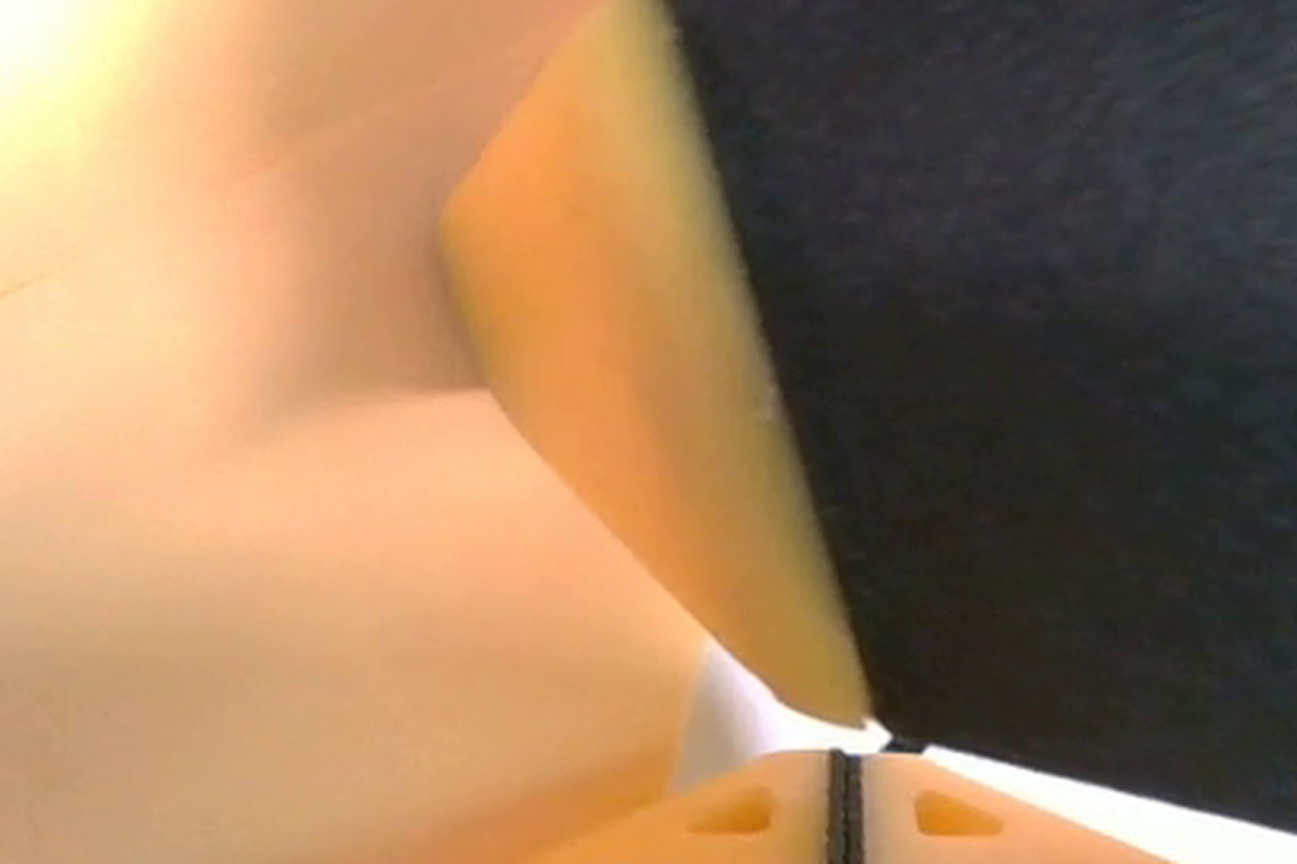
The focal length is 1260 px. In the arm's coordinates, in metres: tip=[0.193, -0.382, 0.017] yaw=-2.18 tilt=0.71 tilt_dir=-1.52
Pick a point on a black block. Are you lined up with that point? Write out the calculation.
Black block: at (1216, 223)
Spot straight below the gripper: (781, 771)
Gap right in the picture ≈ -0.018 m (as if seen from straight overhead; perspective puts the point's pixel right of the landing spot)
Gap up in the picture ≈ 0.041 m
Picture right, in the arm's axes = (cos(yaw), sin(yaw)) = (cos(-2.18), sin(-2.18)) = (-0.572, -0.820)
Picture up, in the arm's axes = (-sin(yaw), cos(yaw)) = (0.820, -0.572)
Move = gap right × picture right + gap up × picture up = -0.018 × (-0.572, -0.820) + 0.041 × (0.820, -0.572) = (0.044, -0.009) m
Target = tip + move = (0.193, -0.382) + (0.044, -0.009) = (0.237, -0.391) m
Distance to move = √(0.044² + (-0.009)²) = 0.045 m
Lined up (within 0.02 m)? 0.045 ≥ 0.02, so no
